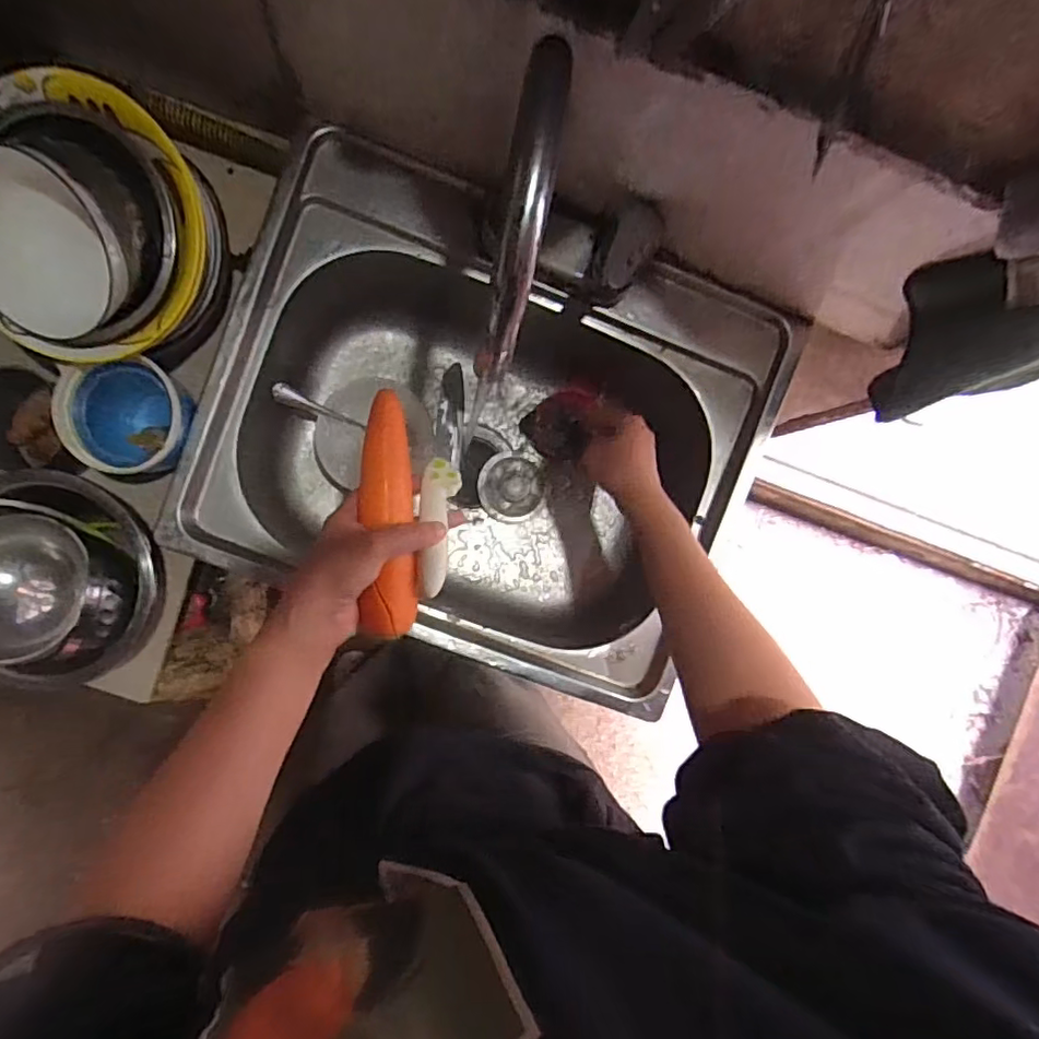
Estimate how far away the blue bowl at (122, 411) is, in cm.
59.3
